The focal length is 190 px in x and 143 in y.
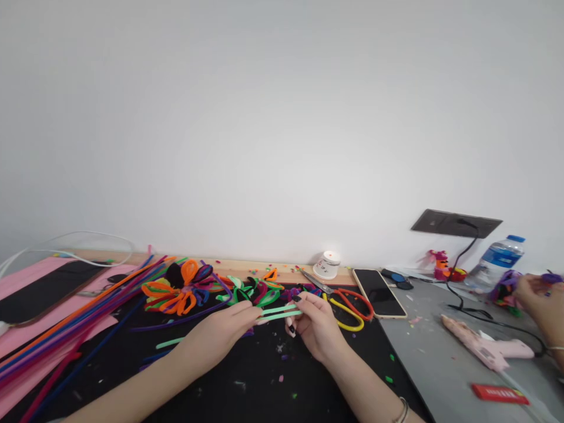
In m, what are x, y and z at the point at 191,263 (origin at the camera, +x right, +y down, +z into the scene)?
(-0.188, 0.147, 0.415)

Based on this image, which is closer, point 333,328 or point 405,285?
point 333,328

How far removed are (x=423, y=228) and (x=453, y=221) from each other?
0.302 ft

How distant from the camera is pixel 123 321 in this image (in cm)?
33.1

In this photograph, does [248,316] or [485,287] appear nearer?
[248,316]

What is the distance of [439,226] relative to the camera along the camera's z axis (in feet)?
1.518

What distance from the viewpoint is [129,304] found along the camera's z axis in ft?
1.177

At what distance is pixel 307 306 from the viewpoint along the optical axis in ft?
0.932

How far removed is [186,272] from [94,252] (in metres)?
0.222

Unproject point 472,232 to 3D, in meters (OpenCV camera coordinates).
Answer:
(0.560, 0.085, 0.483)

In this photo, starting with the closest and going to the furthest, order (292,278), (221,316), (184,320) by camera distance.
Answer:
(221,316) < (184,320) < (292,278)

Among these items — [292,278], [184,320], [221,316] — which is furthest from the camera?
[292,278]

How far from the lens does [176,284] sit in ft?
1.309

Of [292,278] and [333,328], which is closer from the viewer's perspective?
[333,328]

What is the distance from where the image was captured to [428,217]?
0.442 meters

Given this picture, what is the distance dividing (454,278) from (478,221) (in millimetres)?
246

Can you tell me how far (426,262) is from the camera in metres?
0.545

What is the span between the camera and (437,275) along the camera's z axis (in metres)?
0.503

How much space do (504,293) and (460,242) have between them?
20.4 centimetres

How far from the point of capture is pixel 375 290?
25.54 inches

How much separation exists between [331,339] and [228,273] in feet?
0.950

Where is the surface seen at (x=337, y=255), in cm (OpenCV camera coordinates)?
(14.8, 15.7, 47.5)

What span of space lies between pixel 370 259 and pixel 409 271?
0.121m
